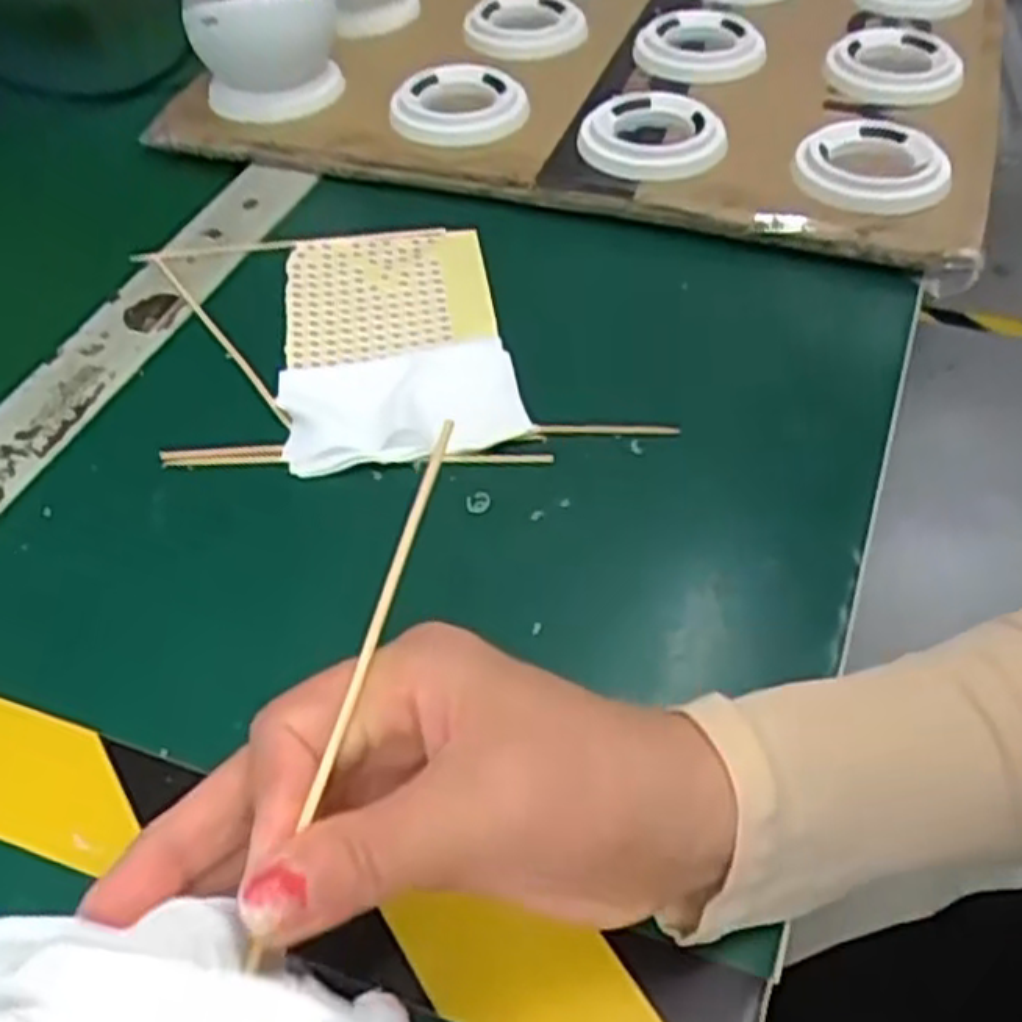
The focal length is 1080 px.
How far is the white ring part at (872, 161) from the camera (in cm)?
50.2
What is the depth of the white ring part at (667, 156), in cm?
53.0
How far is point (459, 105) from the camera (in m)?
0.559
